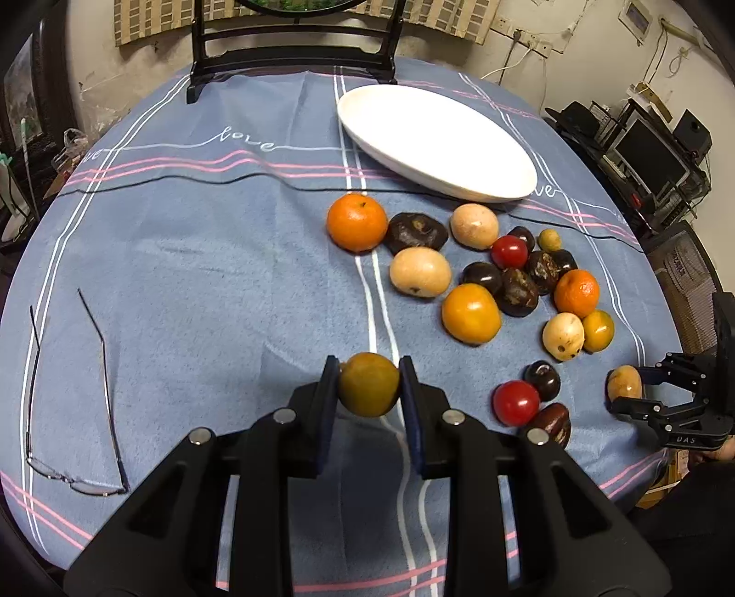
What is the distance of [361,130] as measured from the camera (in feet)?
0.944

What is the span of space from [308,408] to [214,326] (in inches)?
4.21

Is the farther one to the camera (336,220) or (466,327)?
(336,220)

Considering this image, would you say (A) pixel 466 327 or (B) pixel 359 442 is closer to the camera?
(B) pixel 359 442

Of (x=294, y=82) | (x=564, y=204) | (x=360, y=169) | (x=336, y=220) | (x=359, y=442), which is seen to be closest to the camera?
(x=359, y=442)

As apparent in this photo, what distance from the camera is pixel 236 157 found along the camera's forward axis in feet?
0.762

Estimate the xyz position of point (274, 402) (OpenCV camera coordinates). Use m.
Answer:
(-0.052, 0.062, 0.143)

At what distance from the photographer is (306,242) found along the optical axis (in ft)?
0.667

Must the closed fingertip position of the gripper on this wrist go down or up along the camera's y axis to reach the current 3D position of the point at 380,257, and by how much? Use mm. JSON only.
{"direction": "up", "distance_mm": 60}

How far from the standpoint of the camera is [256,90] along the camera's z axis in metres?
0.328

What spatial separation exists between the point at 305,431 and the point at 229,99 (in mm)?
437

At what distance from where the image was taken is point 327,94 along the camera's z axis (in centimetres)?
35.2

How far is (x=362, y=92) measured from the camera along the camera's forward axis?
1.007 feet

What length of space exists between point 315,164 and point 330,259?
0.396 feet

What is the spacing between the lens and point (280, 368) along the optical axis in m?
0.155

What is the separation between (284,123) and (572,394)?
41.0 cm

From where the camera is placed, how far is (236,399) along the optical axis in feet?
0.452

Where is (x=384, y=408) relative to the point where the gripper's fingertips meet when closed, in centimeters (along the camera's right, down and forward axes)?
(0.7, 1.3, -2.2)

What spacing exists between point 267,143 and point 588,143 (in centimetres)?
131.4

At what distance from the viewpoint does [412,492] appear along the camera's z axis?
131 millimetres

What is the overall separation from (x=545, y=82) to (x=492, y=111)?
102.0 cm

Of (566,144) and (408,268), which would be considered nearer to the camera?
(408,268)

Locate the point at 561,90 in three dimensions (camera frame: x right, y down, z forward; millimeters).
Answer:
(981, -1012, 889)

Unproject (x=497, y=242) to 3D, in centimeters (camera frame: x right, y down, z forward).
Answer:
(11.4, -4.3, 22.6)

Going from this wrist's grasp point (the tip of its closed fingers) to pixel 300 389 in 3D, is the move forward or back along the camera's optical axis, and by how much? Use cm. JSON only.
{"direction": "back", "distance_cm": 3.4}

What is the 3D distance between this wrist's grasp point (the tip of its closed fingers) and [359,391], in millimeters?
25

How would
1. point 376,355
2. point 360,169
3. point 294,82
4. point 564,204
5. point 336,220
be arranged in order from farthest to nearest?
point 294,82
point 564,204
point 360,169
point 336,220
point 376,355
